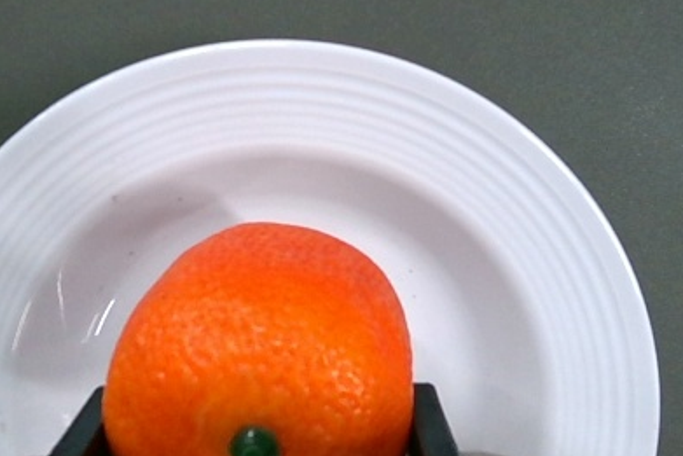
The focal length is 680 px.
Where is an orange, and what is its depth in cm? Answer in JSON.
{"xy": [255, 413], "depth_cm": 11.9}
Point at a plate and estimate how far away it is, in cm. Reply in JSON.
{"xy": [514, 234], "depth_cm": 19.5}
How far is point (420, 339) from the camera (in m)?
0.212
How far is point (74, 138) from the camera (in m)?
0.183
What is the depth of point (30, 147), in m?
0.182
